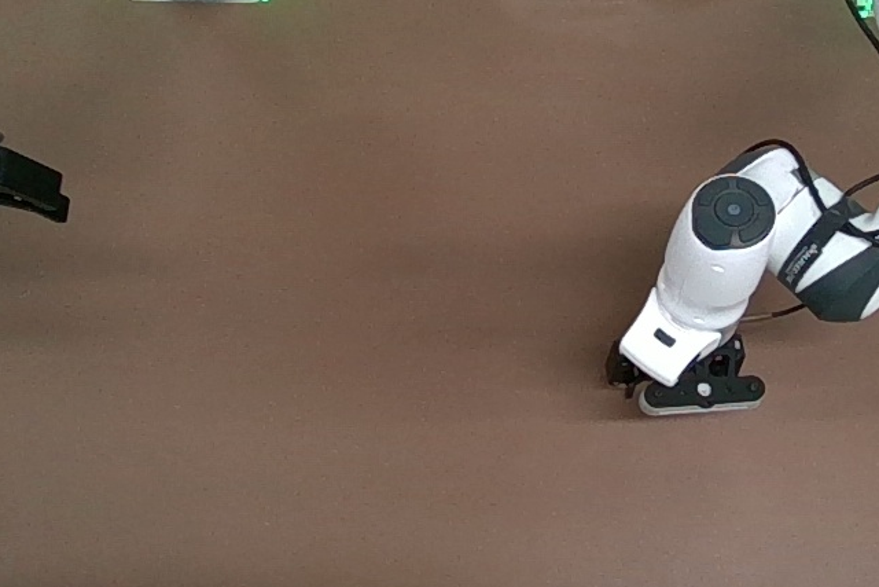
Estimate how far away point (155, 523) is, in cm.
102.6
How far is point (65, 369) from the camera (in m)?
1.085
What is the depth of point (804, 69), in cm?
121.8
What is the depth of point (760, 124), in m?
1.191
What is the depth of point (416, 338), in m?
1.100
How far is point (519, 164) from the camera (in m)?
1.174
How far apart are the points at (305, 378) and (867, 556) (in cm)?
68.7
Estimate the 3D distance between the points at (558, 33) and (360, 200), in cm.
35.2
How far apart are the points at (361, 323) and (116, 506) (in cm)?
34.8
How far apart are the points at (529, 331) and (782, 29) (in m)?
0.554
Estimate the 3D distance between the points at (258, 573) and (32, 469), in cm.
30.1
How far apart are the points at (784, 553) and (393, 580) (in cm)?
44.3
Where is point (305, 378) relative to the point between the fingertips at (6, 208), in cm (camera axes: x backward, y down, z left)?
-36.8, 16.3, -13.4
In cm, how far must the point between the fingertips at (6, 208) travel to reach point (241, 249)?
42.5
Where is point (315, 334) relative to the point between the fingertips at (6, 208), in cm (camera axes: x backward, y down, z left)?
-38.7, 11.1, -14.1
